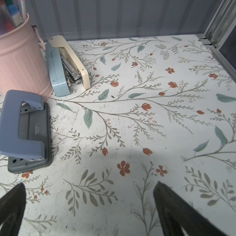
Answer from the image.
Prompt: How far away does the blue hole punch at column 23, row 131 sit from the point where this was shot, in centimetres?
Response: 17.8 cm.

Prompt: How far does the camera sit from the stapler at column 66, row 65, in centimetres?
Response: 23.9 cm.

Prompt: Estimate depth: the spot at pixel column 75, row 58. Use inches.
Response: 9.2 in.

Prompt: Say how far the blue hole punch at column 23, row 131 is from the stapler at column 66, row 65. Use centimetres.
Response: 13.6 cm.

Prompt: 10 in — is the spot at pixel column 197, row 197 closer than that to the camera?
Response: Yes.

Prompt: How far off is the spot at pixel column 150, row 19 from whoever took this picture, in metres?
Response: 0.385 m.

